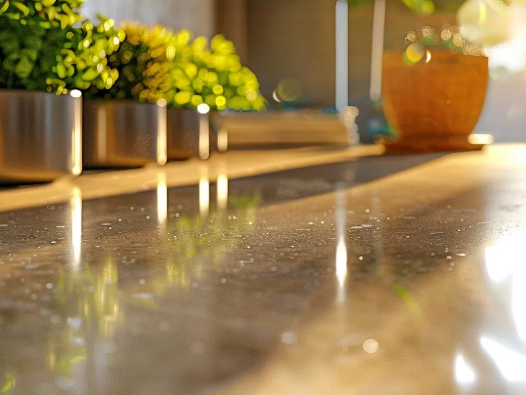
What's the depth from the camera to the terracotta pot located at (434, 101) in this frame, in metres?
The terracotta pot located at (434, 101) sits 1.59 m from the camera.

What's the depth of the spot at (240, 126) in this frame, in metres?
The spot at (240, 126) sits 1.83 m from the camera.

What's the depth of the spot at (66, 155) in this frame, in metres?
The spot at (66, 155) sits 0.96 m from the camera.

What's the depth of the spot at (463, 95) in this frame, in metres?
The spot at (463, 95) sits 1.58 m from the camera.

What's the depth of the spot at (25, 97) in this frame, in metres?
The spot at (25, 97) sits 0.93 m from the camera.

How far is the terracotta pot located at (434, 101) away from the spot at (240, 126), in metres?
The vector from the terracotta pot located at (434, 101) to the spot at (240, 126) has a length of 0.37 m.

